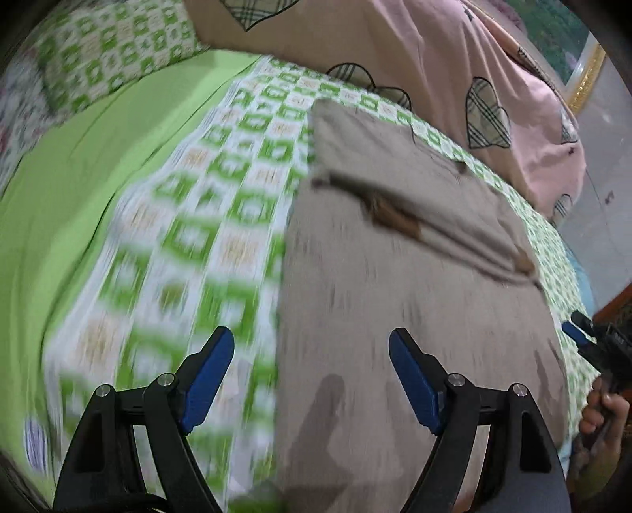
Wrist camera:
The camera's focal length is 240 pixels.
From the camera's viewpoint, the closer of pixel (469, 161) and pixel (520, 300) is pixel (520, 300).
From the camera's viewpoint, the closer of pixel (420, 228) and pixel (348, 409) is pixel (348, 409).
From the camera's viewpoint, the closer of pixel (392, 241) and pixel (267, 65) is pixel (392, 241).
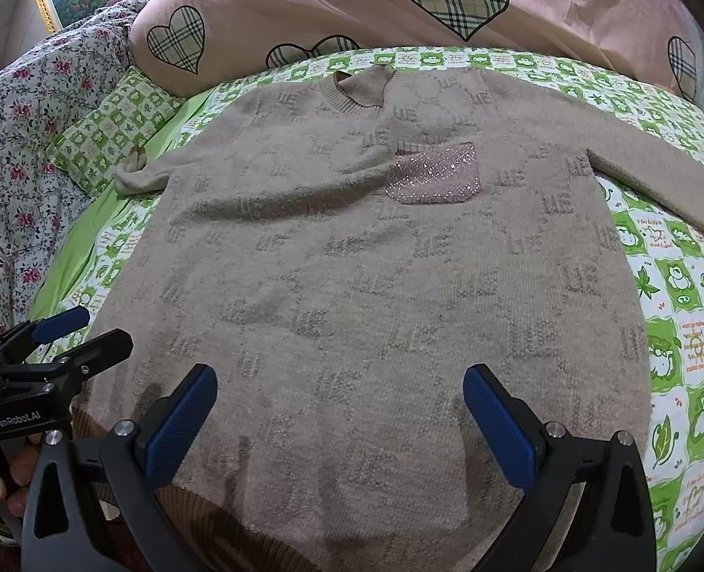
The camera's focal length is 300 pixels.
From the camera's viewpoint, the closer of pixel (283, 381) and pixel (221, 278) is pixel (283, 381).
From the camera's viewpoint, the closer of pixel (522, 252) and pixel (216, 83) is pixel (522, 252).
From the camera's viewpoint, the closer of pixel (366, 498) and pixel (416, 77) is pixel (366, 498).
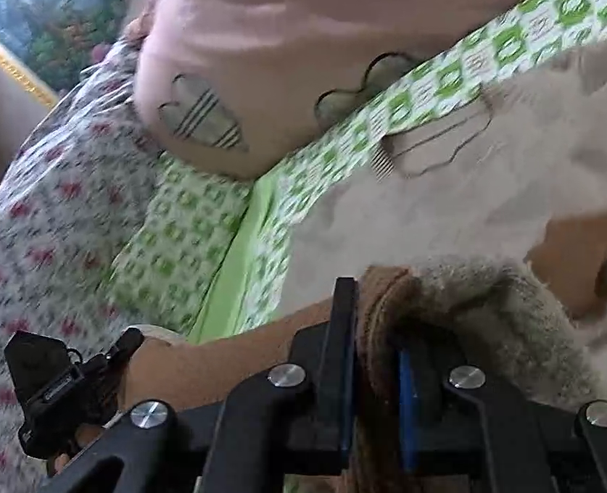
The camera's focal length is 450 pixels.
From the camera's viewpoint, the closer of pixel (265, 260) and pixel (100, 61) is pixel (265, 260).
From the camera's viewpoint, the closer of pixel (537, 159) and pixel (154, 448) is pixel (154, 448).
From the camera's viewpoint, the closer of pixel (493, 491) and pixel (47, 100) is pixel (493, 491).
